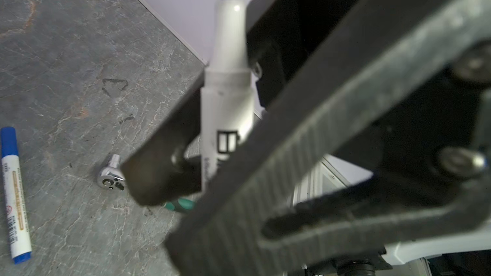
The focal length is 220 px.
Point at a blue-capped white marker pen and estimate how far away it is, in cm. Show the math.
Pixel: (12, 179)
Endpoints: (4, 127), (22, 261)
Size in the image = sqrt((22 - 4)**2 + (261 - 127)**2) = 135 px
Physical size ~ 13.6 cm
Distance = focal length * physical size / size in the image = 220 * 13.6 / 135 = 22.2 cm
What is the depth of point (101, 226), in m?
0.262
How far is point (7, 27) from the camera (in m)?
0.318
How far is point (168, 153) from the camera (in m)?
0.065
